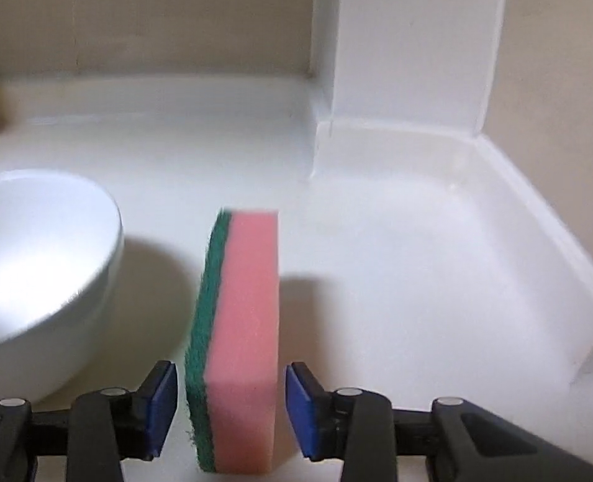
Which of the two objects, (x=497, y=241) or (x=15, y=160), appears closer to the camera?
(x=497, y=241)

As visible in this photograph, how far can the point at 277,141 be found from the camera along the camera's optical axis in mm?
486

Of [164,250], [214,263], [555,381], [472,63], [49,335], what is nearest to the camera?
[49,335]

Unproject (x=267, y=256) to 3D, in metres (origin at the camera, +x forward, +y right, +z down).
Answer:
(0.206, -0.013, 0.007)

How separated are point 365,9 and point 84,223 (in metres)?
0.278

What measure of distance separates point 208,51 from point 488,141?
31.9 centimetres

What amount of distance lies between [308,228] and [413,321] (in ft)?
0.383

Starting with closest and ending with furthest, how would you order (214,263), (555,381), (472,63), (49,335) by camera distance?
1. (49,335)
2. (214,263)
3. (555,381)
4. (472,63)

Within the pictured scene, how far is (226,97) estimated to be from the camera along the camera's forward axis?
0.520 m

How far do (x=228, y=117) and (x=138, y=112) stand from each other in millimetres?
109

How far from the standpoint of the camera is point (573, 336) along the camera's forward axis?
24.6 centimetres

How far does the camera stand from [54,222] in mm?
249

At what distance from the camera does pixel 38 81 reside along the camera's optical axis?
48.4cm

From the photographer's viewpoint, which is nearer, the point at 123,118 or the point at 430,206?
the point at 430,206

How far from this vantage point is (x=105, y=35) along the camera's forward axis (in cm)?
47.3

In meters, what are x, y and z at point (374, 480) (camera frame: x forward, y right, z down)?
(0.064, 0.013, 0.036)

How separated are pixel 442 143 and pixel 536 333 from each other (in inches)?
7.93

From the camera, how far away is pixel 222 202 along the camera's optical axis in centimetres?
38.0

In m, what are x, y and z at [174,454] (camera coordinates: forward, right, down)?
(0.193, -0.054, 0.099)

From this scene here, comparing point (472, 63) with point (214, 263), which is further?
point (472, 63)

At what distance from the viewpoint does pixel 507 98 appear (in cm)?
35.9

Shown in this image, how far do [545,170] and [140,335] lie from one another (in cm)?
30.0

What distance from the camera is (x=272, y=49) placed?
19.75 inches
